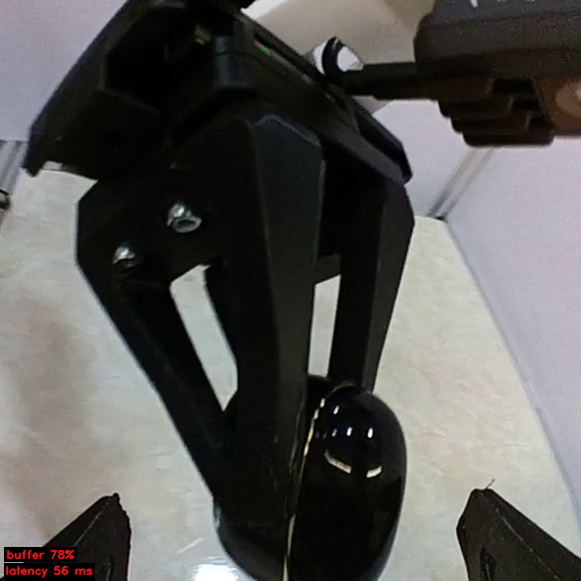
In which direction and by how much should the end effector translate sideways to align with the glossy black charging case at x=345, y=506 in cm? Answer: Right: 0.9 cm
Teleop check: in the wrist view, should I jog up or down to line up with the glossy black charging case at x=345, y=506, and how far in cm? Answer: Up: 1.9 cm
